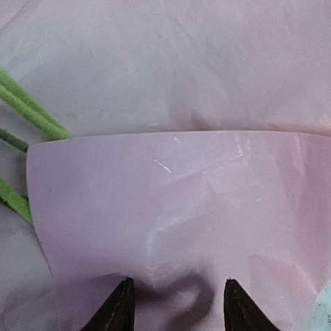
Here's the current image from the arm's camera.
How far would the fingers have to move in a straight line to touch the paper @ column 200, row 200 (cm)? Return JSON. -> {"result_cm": 4.4}
